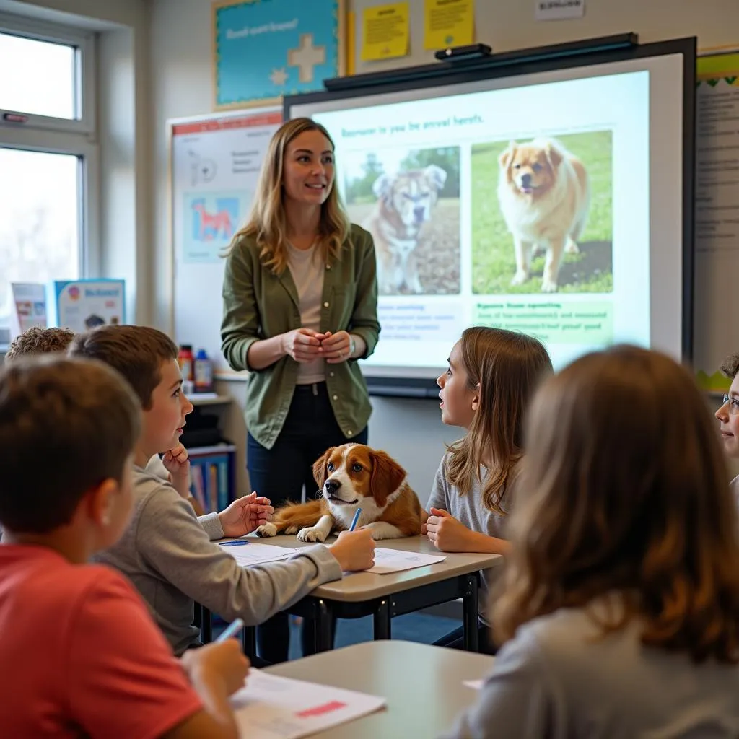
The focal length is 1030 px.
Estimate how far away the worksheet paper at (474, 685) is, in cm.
136.5
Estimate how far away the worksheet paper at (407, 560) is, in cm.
212.9
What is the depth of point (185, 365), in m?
4.844
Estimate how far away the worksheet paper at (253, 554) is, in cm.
214.8
